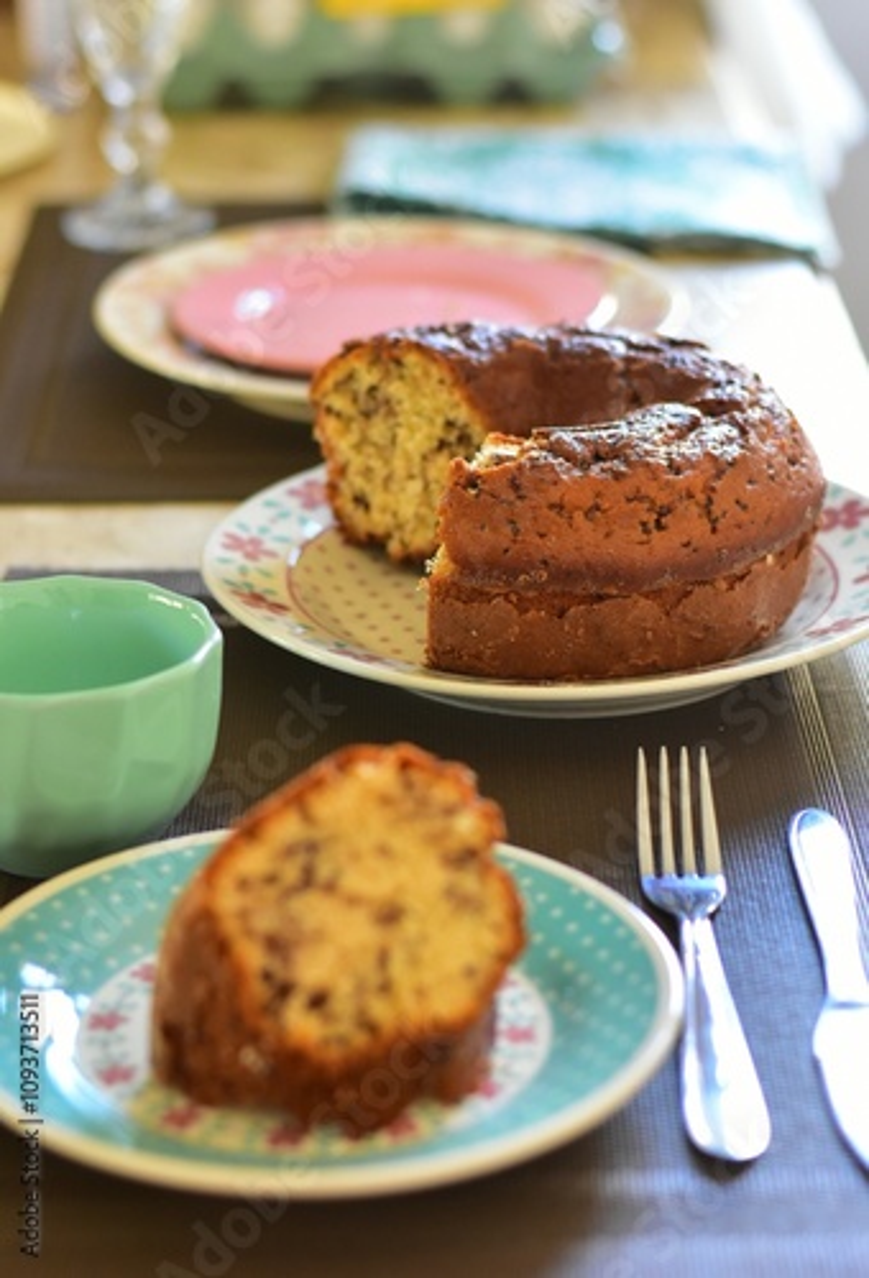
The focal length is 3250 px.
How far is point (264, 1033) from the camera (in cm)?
92.5
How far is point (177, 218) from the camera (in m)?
1.71
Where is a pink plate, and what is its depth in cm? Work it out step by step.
Position in the image: (379, 300)
Endpoints: (169, 315), (609, 274)
Apparent size = √((609 - 169)² + (315 - 274)²) = 442 px
True size ≈ 20.9 cm
Depth = focal length · true size / apparent size = 3250 · 20.9 / 442 = 153.7 cm
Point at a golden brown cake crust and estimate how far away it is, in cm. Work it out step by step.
Position in the image: (512, 394)
Endpoints: (318, 435), (762, 384)
Apparent size = √((762 - 318)² + (435 - 384)²) = 447 px
True size ≈ 17.5 cm
Depth = focal length · true size / apparent size = 3250 · 17.5 / 447 = 127.2 cm
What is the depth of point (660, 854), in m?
1.07
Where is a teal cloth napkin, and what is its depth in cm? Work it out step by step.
Position in the image: (594, 187)
Endpoints: (343, 162), (824, 208)
Apparent size = √((824 - 343)² + (208 - 162)²) = 483 px
True size ≈ 25.5 cm
Depth = focal length · true size / apparent size = 3250 · 25.5 / 483 = 171.6 cm
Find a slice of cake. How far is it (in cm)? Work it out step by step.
Position in the image: (343, 944)
Endpoints: (205, 1102), (476, 791)
Apparent size = √((476 - 205)² + (1102 - 791)²) = 413 px
True size ≈ 11.9 cm
Depth = focal length · true size / apparent size = 3250 · 11.9 / 413 = 93.6 cm
